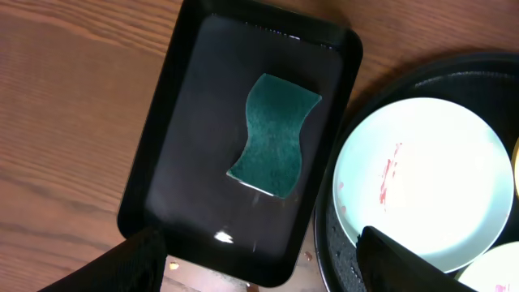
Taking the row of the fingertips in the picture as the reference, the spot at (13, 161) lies above it.
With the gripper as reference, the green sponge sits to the right.
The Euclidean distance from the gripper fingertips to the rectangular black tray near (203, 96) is 235 mm.
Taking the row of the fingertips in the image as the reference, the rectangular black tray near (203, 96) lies above it.
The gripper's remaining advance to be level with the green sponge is 177 mm.
